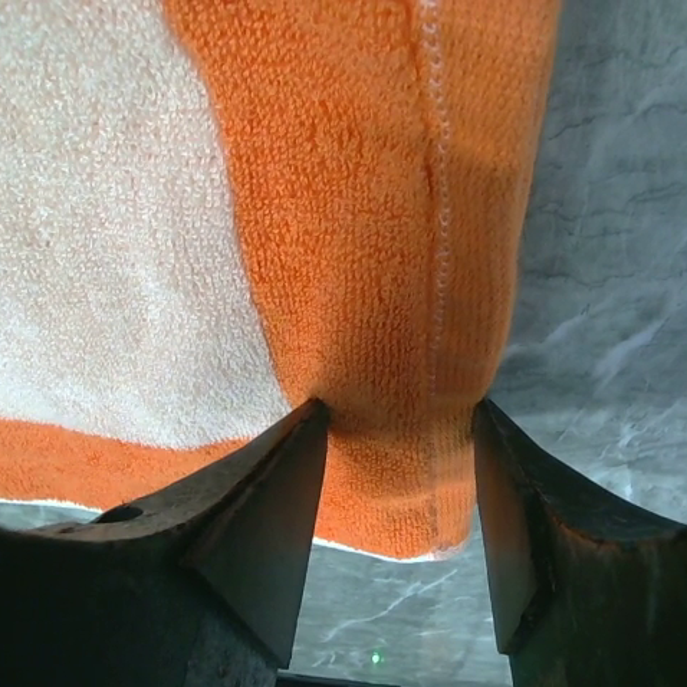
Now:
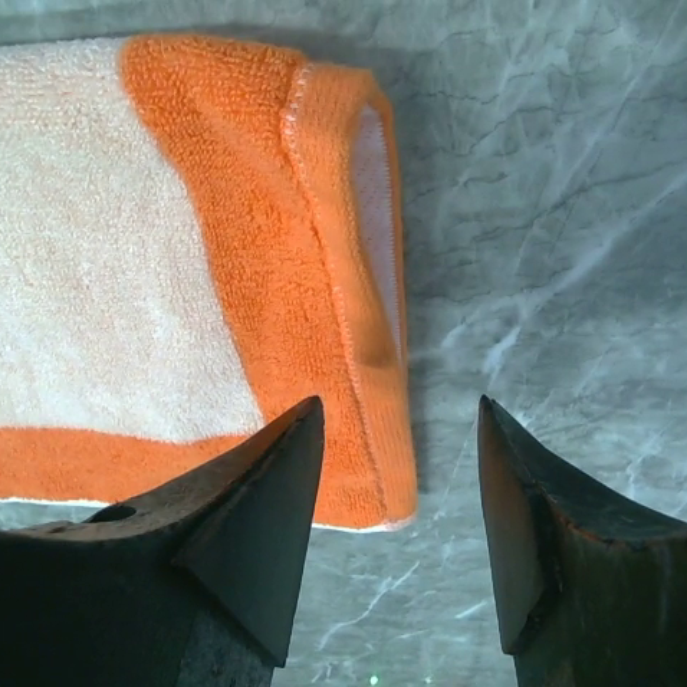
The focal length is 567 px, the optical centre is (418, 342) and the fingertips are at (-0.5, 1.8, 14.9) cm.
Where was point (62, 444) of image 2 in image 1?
[21, 440]
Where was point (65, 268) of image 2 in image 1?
[11, 213]
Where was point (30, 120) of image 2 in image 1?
out of view
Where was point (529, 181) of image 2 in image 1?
out of view
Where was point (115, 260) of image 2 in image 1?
[89, 206]
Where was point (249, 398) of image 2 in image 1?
[276, 396]
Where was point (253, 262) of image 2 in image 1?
[305, 217]
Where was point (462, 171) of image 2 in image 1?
[645, 92]
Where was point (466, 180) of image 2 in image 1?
[648, 107]
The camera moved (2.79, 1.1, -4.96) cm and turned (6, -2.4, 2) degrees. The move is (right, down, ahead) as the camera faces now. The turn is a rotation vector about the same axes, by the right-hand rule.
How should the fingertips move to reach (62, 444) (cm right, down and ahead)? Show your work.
Same point in image 1: (21, 440)
Lens distortion: small
Without the rotation = (21, 440) rotated by (-6, 2.4, -2) degrees = (51, 512)
Parallax in y = 512 - 444 = 68 px
Pixels from centre = 512 - 342 = 170 px
Depth = (focal length * move down - pixels from centre * move ahead) / parallax = (567 * 1.1 - 170 * (-4.96)) / 68 = (623.7 - (-843.2)) / 68 = 1466.9 / 68 = 21.6 cm
Right of the camera ~ -13.7 cm
Down from the camera ~ 4.0 cm
From the fingertips = (right, down, depth) - fingertips = (-13.7, 4.0, 21.6) - (-0.5, 1.8, 14.9) = (-13.2, 2.2, 6.7) cm
Would the fingertips close on that exact spot? no
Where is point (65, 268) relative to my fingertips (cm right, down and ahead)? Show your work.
Same point in image 1: (11, 213)
Lens distortion: small
Without the rotation = (11, 213) rotated by (-6, 2.4, -2) degrees = (49, 290)
Parallax in y = 290 - 268 = 22 px
Pixels from centre = 290 - 342 = -52 px
Depth = (focal length * move down - pixels from centre * move ahead) / parallax = (567 * 1.1 - (-52) * (-4.96)) / 22 = (623.7 - 257.92) / 22 = 365.78 / 22 = 16.6 cm
Right of the camera ~ -10.5 cm
Down from the camera ~ -2.2 cm
From the fingertips = (right, down, depth) - fingertips = (-10.5, -2.2, 16.6) - (-0.5, 1.8, 14.9) = (-10.0, -4.0, 1.7) cm
Would the fingertips close on that exact spot? no
